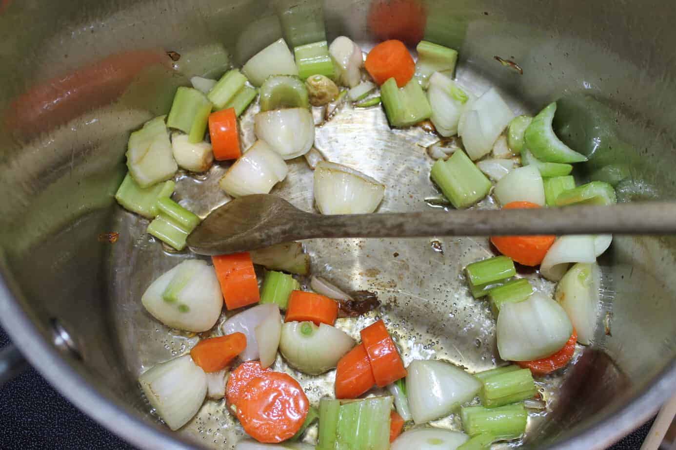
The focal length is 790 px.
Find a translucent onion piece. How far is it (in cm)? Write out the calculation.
Pixel: (581, 298)
Endpoints: (579, 262), (583, 344)
Size in the image = √((583 − 579)² + (344 − 262)²) = 82 px
True size ≈ 3.6 cm
Depth = focal length × true size ÷ size in the image = 790 × 3.6 ÷ 82 = 34.7 cm
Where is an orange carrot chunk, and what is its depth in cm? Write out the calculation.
Pixel: (524, 243)
Endpoints: (506, 204), (535, 265)
Size in the image = √((535 − 506)² + (265 − 204)²) = 68 px
True size ≈ 3.0 cm
Depth = focal length × true size ÷ size in the image = 790 × 3.0 ÷ 68 = 34.9 cm
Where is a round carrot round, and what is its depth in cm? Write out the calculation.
Pixel: (272, 407)
Endpoints: (250, 435), (294, 380)
Size in the image = √((294 − 250)² + (435 − 380)²) = 70 px
True size ≈ 2.9 cm
Depth = focal length × true size ÷ size in the image = 790 × 2.9 ÷ 70 = 32.7 cm
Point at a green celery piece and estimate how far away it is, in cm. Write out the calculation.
Pixel: (495, 420)
Endpoints: (462, 420), (526, 421)
Size in the image = √((526 − 462)² + (421 − 420)²) = 64 px
True size ≈ 2.7 cm
Depth = focal length × true size ÷ size in the image = 790 × 2.7 ÷ 64 = 33.3 cm
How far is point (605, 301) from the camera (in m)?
0.359
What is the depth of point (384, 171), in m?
0.386
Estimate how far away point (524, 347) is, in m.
0.334
